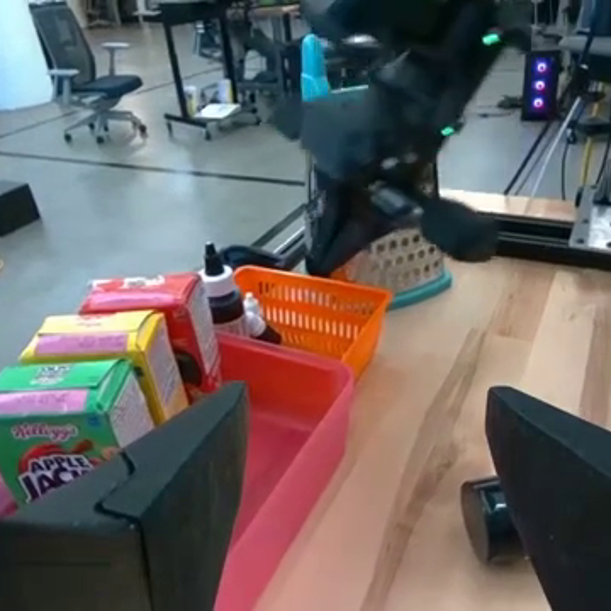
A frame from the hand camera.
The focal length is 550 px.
Want the yellow box at (x=128, y=333) closer to the image centre? Push it from which side, left or right?
1. right 2. left
2. left
With x growing to the right, is centre_x minus the green box at (x=60, y=414)'s x less than zero?
1. no 2. yes
1. no
Which side of the image is free of the red box at (x=172, y=294), right or left?
1. left 2. right
2. right
If this photo were rotated a quarter turn anticlockwise, which part would the red box at (x=172, y=294) end up in, bottom or top?
1. bottom 2. top
1. bottom
